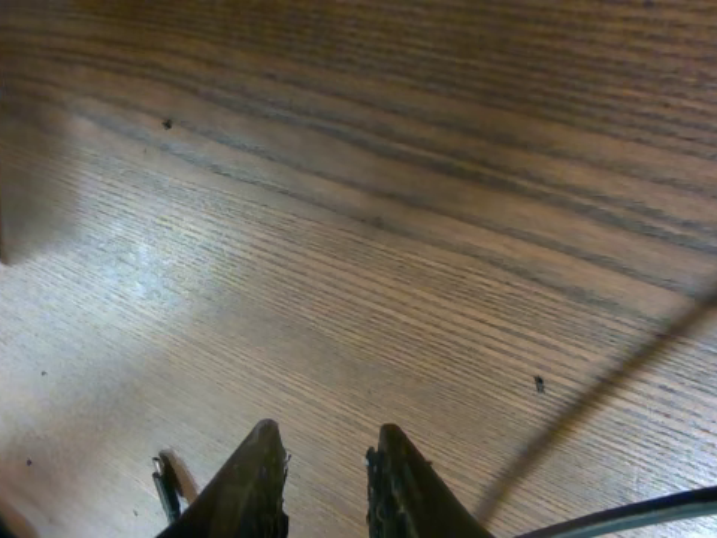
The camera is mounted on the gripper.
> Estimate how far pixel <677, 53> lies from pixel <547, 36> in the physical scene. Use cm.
2.5
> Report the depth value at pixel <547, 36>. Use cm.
10.7
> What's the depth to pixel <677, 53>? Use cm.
9.8
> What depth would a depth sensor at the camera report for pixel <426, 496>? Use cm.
6.5
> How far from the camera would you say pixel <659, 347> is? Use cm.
11.6
